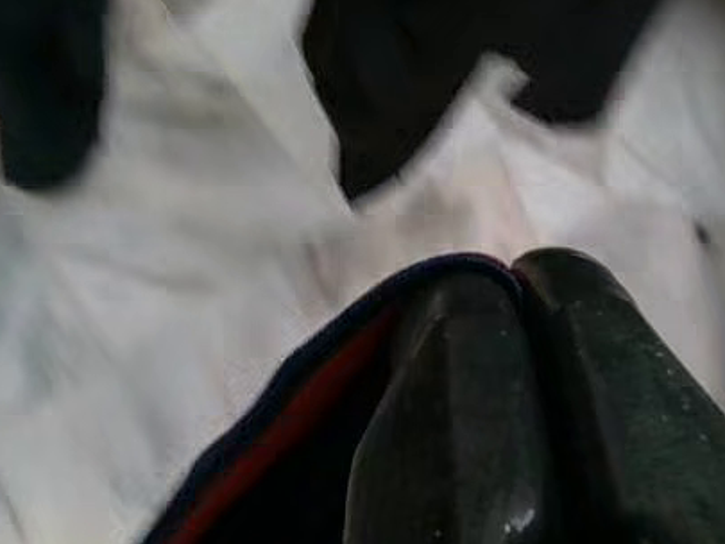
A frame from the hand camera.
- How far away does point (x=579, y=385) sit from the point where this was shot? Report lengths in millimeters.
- It's roughly 64 mm from the lens.
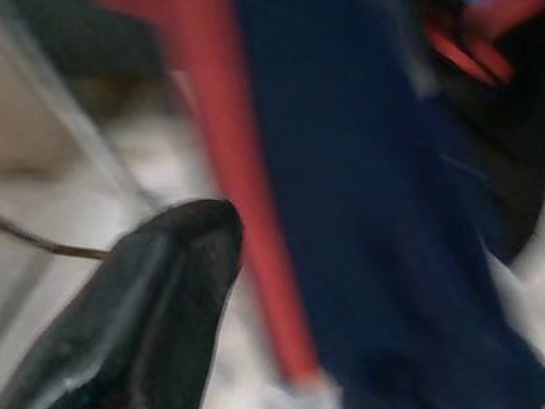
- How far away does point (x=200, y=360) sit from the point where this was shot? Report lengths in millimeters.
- It's roughly 79 mm from the lens.
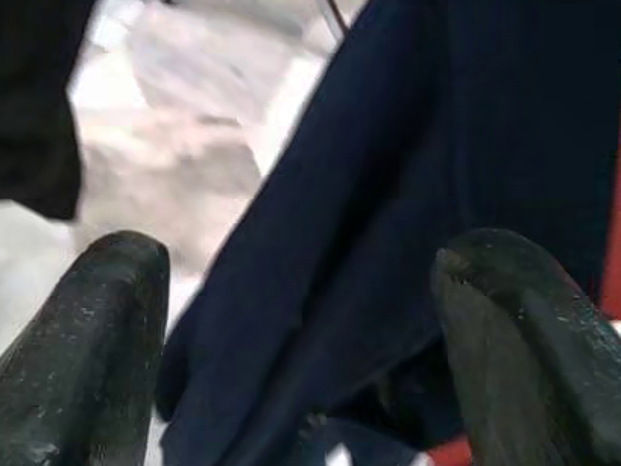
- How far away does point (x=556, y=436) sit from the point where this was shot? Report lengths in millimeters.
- It's roughly 65 mm from the lens.
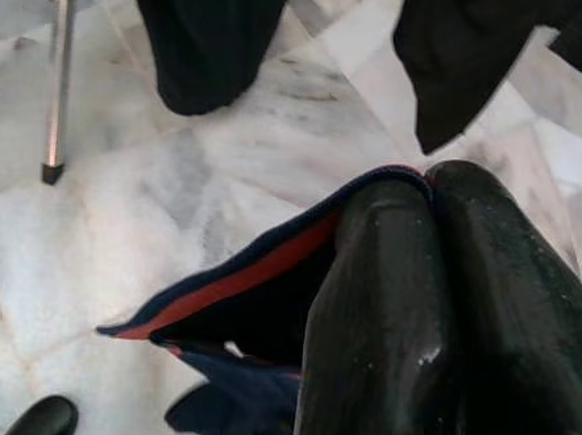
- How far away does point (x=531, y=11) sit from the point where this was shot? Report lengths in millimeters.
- It's roughly 440 mm from the lens.
